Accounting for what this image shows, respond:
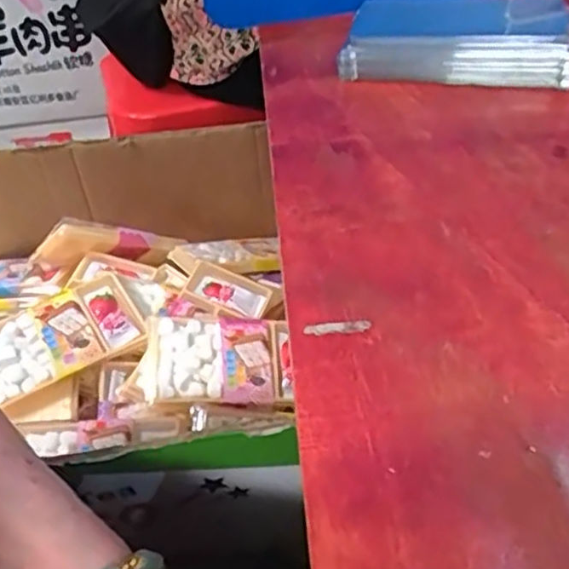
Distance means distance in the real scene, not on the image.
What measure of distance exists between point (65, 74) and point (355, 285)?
43.35 inches

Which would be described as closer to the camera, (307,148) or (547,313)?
(547,313)

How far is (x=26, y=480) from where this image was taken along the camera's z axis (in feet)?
0.932

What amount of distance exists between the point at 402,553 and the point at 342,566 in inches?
0.66

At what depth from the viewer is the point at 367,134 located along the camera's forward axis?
0.372 m

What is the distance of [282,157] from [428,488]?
0.691 ft

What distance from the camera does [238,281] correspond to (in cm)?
57.4

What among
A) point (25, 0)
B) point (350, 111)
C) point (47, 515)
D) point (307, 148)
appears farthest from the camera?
point (25, 0)

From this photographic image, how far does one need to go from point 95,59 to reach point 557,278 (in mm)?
1108

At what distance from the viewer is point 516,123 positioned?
0.371 metres

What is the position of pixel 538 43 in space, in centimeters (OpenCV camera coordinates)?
(15.0, -14.2, 39.5)

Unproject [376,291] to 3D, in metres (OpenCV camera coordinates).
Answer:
(0.037, 0.003, 0.266)

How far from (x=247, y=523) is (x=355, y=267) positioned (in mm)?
325

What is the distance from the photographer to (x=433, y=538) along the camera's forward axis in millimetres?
182

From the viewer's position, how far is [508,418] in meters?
0.213

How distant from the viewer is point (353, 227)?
0.990ft

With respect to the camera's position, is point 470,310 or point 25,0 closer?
point 470,310

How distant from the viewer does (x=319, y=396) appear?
22.4cm

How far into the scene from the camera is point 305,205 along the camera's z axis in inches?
12.42

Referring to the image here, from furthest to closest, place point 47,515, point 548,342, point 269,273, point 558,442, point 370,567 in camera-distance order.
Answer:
point 269,273 → point 47,515 → point 548,342 → point 558,442 → point 370,567

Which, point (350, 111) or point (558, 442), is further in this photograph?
point (350, 111)

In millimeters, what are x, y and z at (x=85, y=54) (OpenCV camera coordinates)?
(-346, -400, 1190)

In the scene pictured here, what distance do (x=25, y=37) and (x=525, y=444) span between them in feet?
3.921
